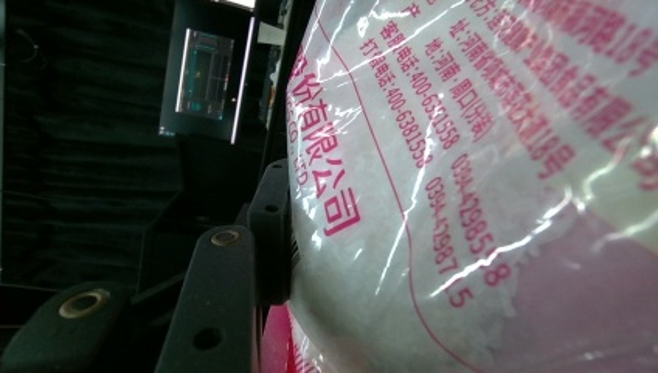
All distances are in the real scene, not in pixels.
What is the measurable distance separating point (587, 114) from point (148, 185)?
2.084 m

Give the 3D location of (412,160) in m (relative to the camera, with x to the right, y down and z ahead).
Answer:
(0.019, -0.006, 0.075)

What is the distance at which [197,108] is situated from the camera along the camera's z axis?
1.525 metres

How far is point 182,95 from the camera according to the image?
150.8 cm

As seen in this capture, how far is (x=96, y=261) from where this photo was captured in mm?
1931

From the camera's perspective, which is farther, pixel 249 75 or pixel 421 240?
pixel 249 75

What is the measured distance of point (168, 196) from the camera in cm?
188.8

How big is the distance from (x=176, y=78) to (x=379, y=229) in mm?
1650

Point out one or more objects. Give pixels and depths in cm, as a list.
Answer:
- plastic bag (480, 193): 6.4 cm

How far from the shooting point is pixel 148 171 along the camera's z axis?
1840mm

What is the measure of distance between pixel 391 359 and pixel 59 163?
7.318 ft

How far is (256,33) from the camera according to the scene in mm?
1451

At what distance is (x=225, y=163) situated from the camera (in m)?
1.638

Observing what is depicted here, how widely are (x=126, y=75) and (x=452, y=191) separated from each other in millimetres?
2034

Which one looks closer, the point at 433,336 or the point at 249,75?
the point at 433,336

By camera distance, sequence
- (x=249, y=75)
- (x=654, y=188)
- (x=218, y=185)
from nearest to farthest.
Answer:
(x=654, y=188), (x=249, y=75), (x=218, y=185)

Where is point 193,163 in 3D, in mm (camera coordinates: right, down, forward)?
(-665, -112, 1650)

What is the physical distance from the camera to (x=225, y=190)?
173.5 cm
